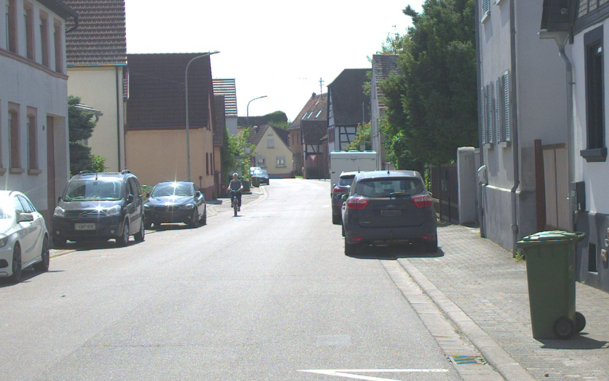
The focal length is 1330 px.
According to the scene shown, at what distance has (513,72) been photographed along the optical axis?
2395cm

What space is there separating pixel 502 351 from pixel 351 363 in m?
1.35

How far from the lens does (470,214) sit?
34.6 metres

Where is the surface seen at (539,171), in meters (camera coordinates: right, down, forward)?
(3.83, -0.30, 21.66)

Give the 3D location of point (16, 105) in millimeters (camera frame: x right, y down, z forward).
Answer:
(-6890, -2011, 31636)

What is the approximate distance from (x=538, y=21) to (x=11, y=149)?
14.5m

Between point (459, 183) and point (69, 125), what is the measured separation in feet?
37.7

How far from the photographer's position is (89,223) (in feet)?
102

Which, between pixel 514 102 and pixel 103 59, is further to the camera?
pixel 103 59

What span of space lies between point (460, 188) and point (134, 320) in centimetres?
2446

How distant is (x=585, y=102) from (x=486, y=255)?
6.57m

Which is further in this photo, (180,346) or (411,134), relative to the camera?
(411,134)

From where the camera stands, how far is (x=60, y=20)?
36952 millimetres

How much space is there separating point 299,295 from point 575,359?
268 inches

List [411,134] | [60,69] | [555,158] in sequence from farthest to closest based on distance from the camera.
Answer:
[411,134], [60,69], [555,158]

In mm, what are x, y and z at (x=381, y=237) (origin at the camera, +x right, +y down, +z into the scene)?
(1442, 878, 24937)

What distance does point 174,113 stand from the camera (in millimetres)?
79027

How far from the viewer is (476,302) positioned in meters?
15.8

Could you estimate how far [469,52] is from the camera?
122 ft

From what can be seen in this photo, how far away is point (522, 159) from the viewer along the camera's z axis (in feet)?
75.9

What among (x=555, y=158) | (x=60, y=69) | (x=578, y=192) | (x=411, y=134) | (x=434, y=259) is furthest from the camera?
(x=411, y=134)

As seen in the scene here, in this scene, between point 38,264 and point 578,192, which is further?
point 38,264

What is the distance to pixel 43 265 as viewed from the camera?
22272 millimetres
